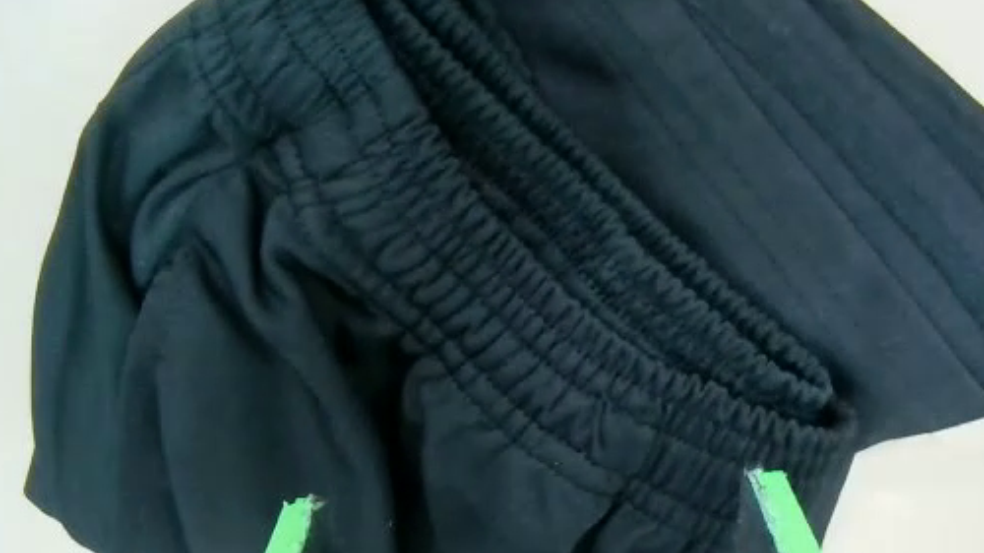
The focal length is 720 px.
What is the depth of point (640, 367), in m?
0.15
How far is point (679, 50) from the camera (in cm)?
14.3
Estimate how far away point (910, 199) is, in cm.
15.2
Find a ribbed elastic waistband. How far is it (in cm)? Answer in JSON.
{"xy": [449, 199], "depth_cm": 13.6}
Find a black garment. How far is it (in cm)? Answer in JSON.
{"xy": [528, 209], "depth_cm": 14.3}
